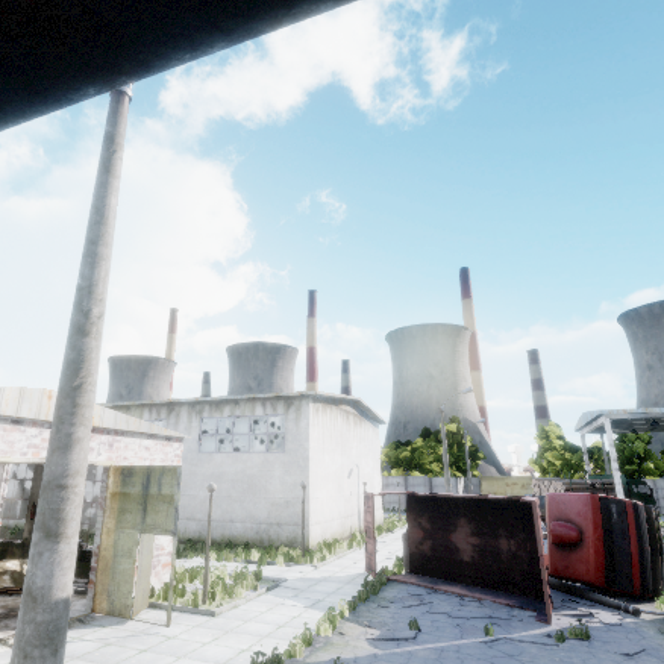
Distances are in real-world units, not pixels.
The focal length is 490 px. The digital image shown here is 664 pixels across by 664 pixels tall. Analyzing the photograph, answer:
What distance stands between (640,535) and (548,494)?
9.30 feet

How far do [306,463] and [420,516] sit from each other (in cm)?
785

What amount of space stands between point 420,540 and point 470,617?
5561 millimetres

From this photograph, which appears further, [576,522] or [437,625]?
[576,522]

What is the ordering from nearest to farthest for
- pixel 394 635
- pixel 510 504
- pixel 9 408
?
pixel 9 408
pixel 394 635
pixel 510 504

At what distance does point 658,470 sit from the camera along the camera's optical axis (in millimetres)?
59180

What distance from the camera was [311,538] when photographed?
25182 mm

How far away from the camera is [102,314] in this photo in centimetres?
537

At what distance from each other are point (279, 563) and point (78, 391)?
733 inches

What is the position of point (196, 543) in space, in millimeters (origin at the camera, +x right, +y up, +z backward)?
(-7661, -11725, -26726)

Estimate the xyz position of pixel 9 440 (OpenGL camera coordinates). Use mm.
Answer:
(-7739, -2591, -11055)

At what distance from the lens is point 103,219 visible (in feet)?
18.3

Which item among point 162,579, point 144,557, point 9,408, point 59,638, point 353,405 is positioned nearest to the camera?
point 59,638

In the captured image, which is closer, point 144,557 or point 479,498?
point 144,557

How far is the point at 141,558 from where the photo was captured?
13122 mm

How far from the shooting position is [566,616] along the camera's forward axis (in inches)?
579

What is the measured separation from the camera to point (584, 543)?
55.6ft

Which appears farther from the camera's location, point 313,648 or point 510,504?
point 510,504

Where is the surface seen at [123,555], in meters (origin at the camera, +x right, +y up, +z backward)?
(-5.77, -6.12, -13.02)

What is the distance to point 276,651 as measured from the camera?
1014 centimetres

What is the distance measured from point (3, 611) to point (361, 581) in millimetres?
11688

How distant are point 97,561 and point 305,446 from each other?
13850 millimetres

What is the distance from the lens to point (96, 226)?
5532 mm
